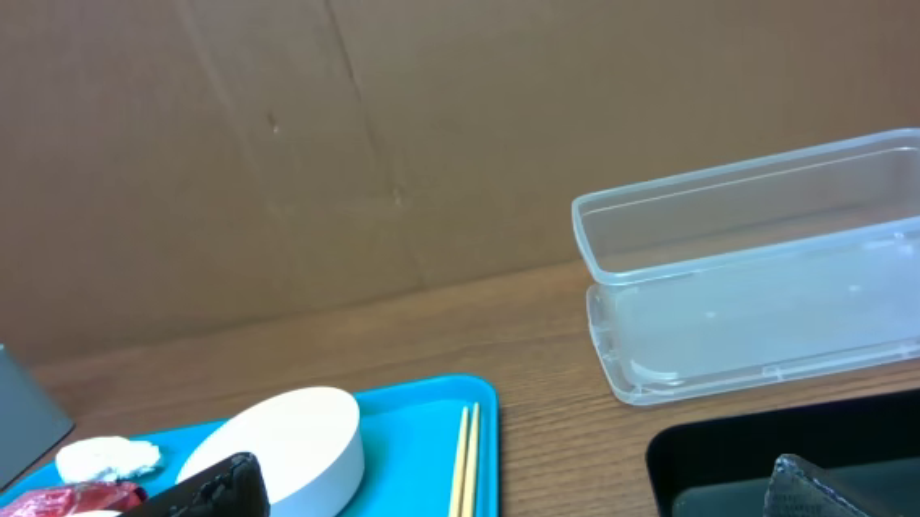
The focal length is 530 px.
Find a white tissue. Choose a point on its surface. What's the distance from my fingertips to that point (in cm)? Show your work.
Where the fingertips would meet: pixel (512, 482), depth ≈ 9.5 cm
White tissue: pixel (109, 459), depth ≈ 41.7 cm
Ahead = object depth - fingertip depth = 41.7 - 9.5 = 32.2 cm
Right of the fingertips ≈ -32.4 cm
Down from the fingertips ≈ 10.1 cm
Straight-line distance = √(ahead² + right² + down²) = √(32.2² + (-32.4)² + 10.1²) = 46.8 cm
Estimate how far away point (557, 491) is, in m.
0.33
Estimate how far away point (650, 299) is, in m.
0.35
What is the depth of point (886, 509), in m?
0.07
